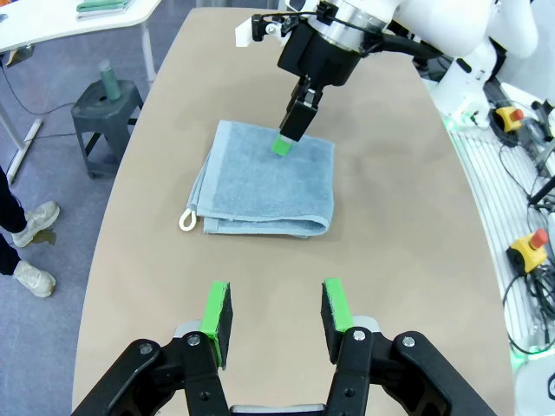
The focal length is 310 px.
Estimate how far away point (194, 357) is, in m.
0.09
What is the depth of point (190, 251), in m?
0.39
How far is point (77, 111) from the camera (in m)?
1.12
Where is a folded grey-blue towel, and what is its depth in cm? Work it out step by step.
Location: (269, 182)
Endpoints: (198, 176), (332, 181)
Span in pixels = √((332 − 198)² + (181 − 176)²) = 134 px
Real span ≈ 19.7 cm
Depth = focal length × real span / span in pixels = 310 × 19.7 / 134 = 45.6 cm
